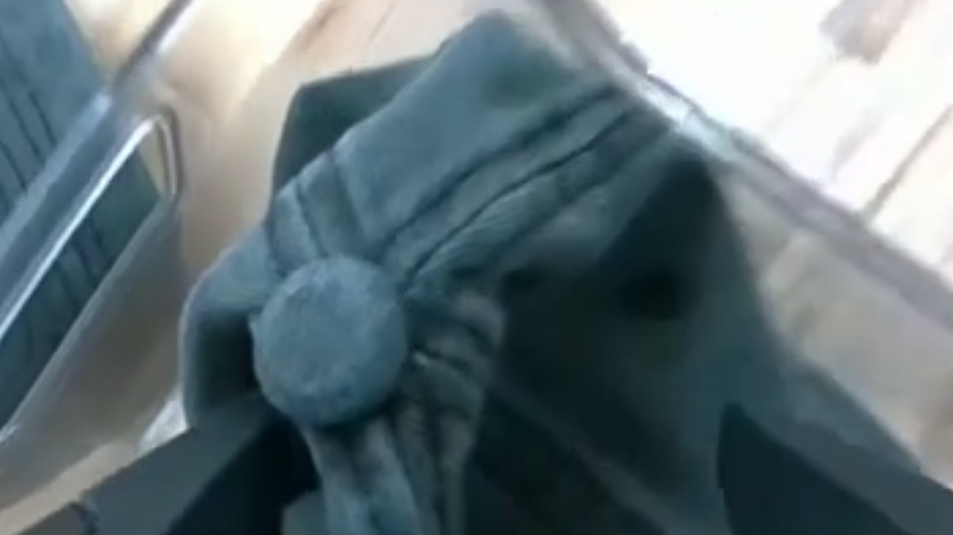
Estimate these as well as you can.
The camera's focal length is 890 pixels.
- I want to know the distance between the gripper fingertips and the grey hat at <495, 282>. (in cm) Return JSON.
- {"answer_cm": 2.0}
